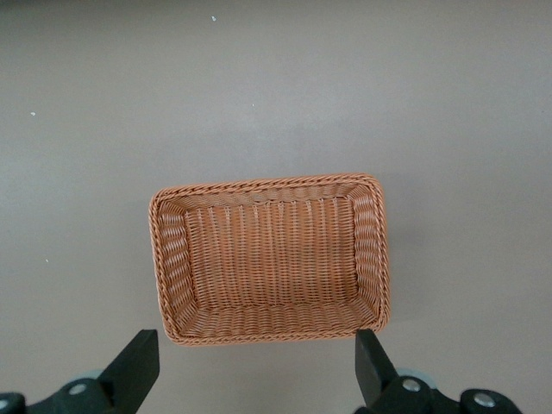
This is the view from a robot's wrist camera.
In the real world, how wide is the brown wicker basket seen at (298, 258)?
My estimate is 9 in.

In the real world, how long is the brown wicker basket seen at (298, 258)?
13 in.

